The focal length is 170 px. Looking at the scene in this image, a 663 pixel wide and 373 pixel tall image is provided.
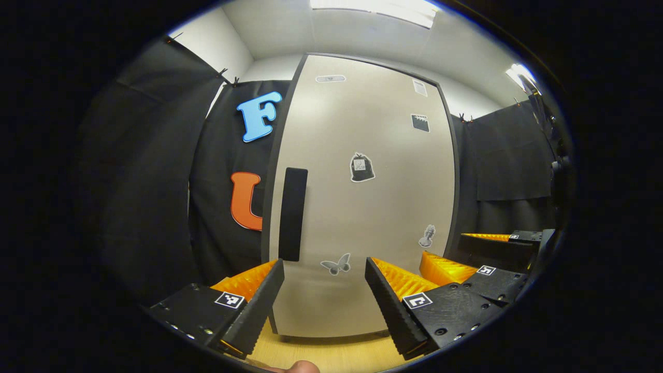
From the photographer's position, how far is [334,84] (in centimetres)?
26.2

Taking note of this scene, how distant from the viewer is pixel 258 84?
74.7cm

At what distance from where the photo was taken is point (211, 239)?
65.0cm

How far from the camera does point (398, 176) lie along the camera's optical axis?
258 millimetres

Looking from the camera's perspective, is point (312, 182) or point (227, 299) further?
point (312, 182)

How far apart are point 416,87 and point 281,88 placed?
2.588 feet

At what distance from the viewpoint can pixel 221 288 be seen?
0.244ft

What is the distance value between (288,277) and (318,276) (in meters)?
0.049

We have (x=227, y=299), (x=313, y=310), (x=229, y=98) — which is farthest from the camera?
(x=229, y=98)

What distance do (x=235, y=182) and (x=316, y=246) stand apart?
640mm

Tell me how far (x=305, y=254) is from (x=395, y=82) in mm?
428

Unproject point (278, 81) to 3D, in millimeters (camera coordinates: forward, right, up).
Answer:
(762, -308, 739)

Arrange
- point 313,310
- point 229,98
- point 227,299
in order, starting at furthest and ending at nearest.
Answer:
point 229,98
point 313,310
point 227,299

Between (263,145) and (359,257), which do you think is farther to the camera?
(263,145)

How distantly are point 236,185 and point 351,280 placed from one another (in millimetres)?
686

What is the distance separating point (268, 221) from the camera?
233 mm

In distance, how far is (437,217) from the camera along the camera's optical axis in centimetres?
26.4

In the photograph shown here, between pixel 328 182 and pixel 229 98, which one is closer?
pixel 328 182

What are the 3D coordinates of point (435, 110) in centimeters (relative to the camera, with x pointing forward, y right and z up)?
(28.1, 24.2, 20.7)

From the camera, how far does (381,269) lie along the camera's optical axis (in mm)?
123

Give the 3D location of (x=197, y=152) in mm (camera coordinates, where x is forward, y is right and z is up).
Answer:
(653, -705, 225)

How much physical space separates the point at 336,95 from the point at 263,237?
11.99 inches

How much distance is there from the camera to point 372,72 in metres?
0.274
